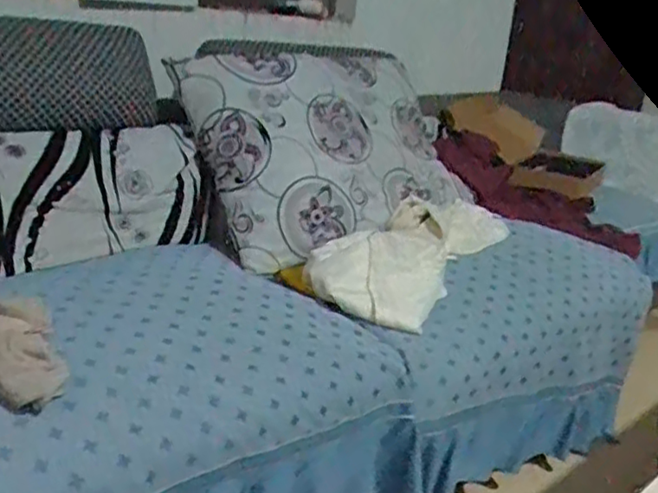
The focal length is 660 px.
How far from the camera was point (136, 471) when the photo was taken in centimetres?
86.0

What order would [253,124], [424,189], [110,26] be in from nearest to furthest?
[110,26] → [253,124] → [424,189]

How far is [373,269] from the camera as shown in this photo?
133.8 centimetres

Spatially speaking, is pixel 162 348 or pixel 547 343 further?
pixel 547 343

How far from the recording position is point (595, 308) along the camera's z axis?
1.519 metres

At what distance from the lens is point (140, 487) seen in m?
0.862

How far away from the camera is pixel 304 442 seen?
1.042 m

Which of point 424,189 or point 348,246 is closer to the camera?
point 348,246

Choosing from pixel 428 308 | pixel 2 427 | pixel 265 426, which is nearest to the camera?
pixel 2 427

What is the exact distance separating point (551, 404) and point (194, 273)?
2.795ft

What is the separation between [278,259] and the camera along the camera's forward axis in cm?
146.1

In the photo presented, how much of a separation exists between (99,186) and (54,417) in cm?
60.2

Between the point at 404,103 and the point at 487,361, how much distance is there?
0.826 m

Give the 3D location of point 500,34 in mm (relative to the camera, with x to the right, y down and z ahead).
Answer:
(652, -806, 2499)

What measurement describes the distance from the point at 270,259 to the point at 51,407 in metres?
0.677

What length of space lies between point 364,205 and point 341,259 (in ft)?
0.842

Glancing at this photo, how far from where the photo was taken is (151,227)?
143.6 centimetres

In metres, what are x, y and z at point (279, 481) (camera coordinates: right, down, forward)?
(-0.079, 0.373, 1.045)

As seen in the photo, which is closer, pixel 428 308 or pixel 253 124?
pixel 428 308

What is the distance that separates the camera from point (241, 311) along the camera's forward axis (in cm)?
114.3

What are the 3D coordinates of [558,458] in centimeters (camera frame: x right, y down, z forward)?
(54.8, 50.6, 157.0)

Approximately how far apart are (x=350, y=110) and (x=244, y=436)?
0.965 meters

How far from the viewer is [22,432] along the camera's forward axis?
815 millimetres
